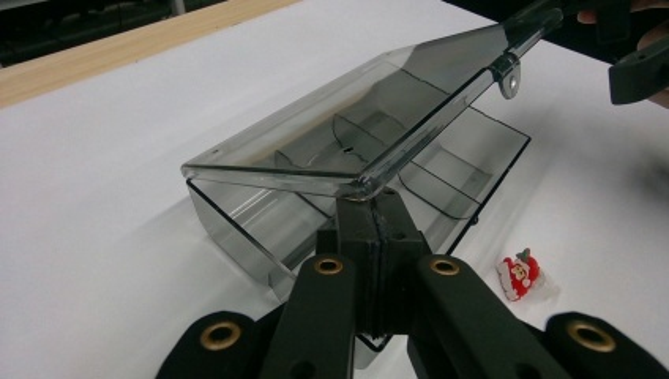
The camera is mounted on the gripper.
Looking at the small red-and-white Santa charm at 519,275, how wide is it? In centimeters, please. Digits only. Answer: 2.5
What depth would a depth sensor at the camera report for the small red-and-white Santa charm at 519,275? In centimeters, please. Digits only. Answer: 19.3
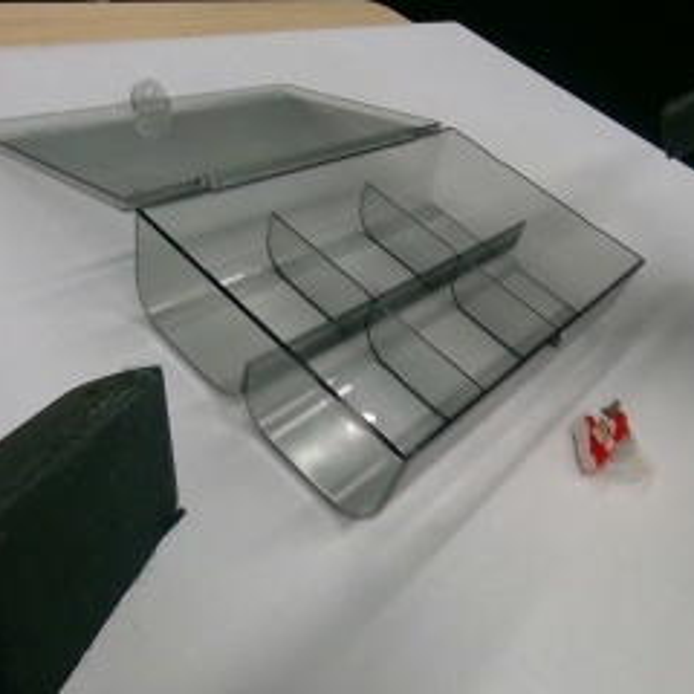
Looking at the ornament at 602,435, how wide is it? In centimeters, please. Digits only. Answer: 2.3
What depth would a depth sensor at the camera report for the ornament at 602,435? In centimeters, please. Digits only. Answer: 24.9
